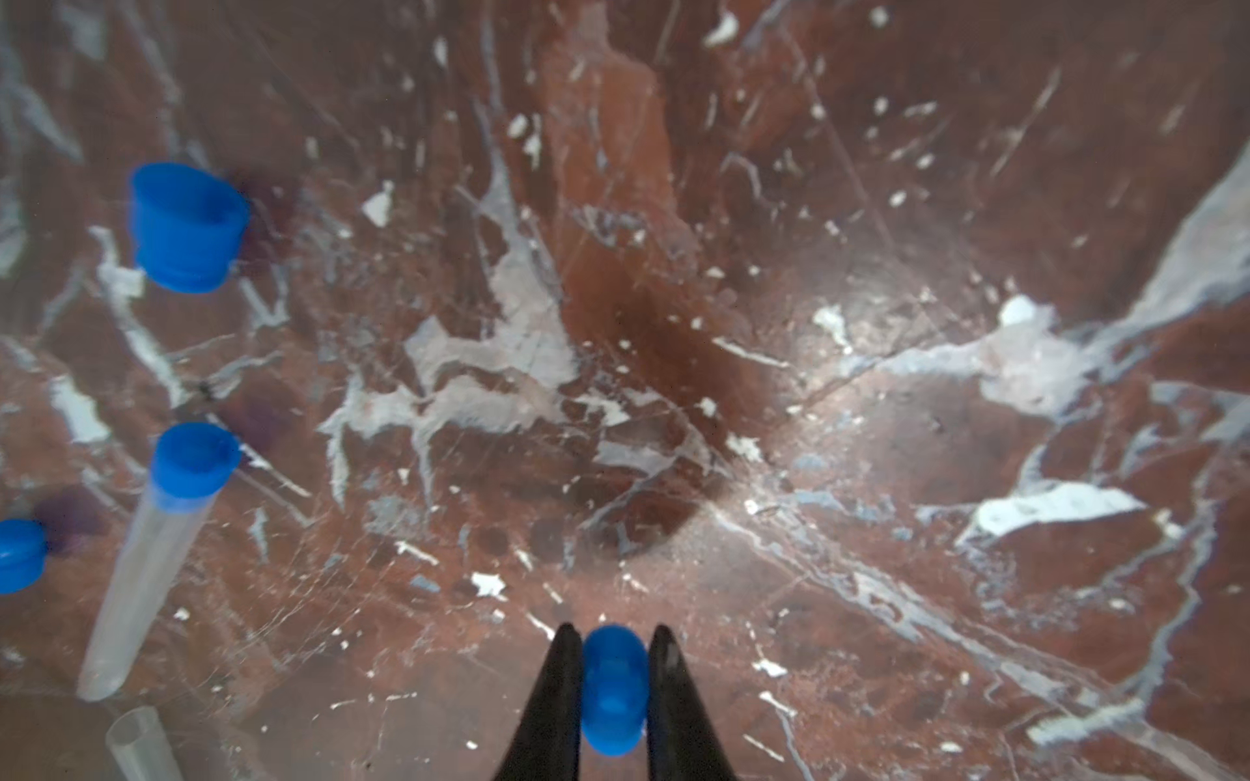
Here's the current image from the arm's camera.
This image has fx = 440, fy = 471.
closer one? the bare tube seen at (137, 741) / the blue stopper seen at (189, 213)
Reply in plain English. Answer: It looks like the blue stopper is nearer.
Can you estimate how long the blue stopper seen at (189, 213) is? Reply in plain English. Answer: Around 0.023 metres long.
